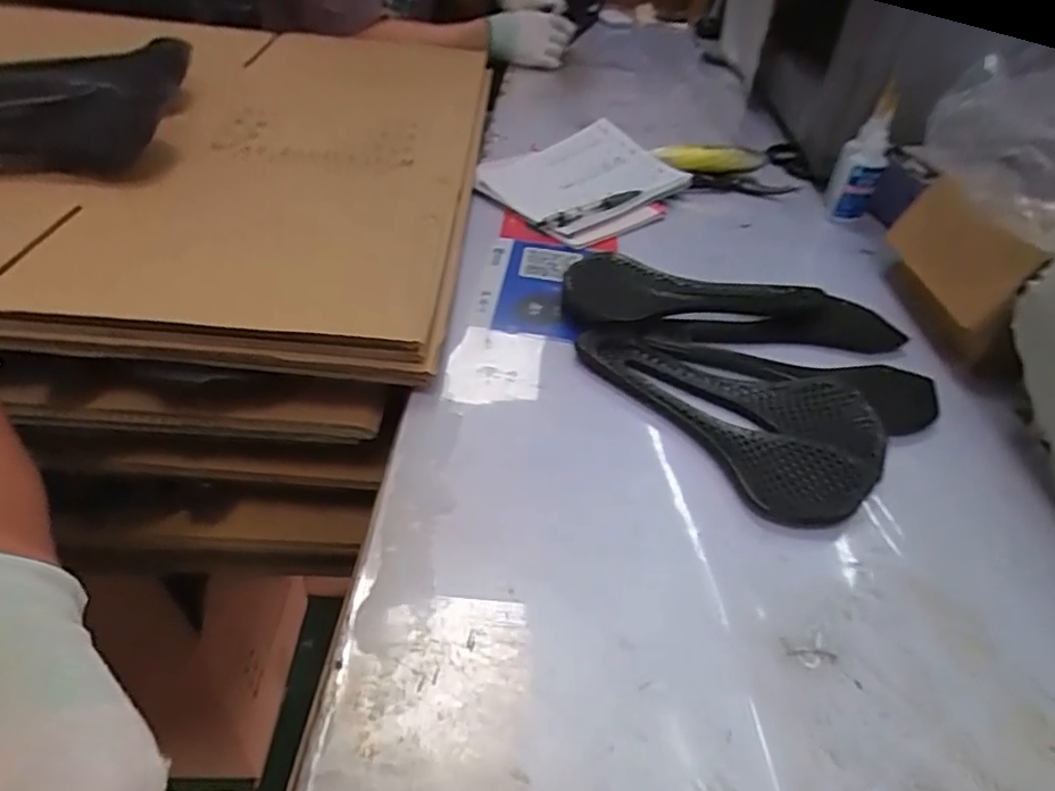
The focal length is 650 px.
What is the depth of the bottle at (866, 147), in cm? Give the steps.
Edges: (896, 91), (832, 220)
Real size ≈ 15.4 cm
Size in pixels = √((896 − 832)² + (220 − 91)²) = 144 px
Depth = focal length × real size / size in pixels = 650 × 15.4 / 144 = 69.5 cm
